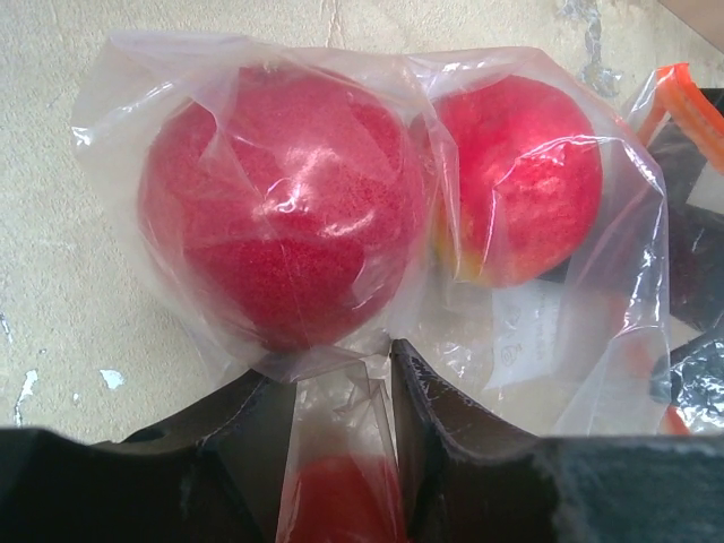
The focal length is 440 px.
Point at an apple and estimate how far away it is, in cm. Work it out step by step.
Pixel: (528, 155)
Edges: (518, 77), (519, 283)
Apparent size = √((519 − 518)² + (283 − 77)²) = 206 px
True size ≈ 7.1 cm
Depth = focal length × true size ÷ apparent size = 440 × 7.1 ÷ 206 = 15.2 cm
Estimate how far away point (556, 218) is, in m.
0.146
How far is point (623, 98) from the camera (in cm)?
24.8
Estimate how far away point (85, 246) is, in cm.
13.9
